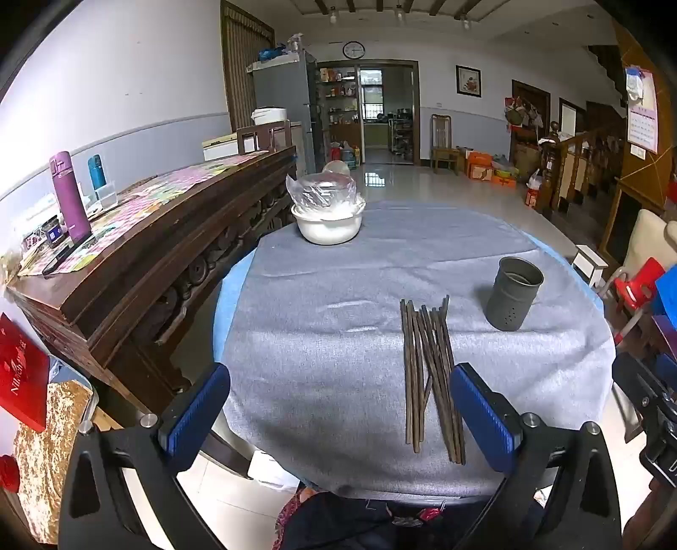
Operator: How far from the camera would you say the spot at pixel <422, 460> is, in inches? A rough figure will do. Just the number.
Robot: 9
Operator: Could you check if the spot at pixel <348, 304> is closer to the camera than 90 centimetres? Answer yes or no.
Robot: Yes.
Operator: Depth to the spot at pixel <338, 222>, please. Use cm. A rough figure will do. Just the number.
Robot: 56
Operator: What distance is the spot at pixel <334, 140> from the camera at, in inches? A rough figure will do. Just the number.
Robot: 154
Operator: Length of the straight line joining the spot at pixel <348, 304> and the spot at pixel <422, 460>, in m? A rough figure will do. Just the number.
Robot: 0.28
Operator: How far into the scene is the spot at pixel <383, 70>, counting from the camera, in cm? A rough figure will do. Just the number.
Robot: 335
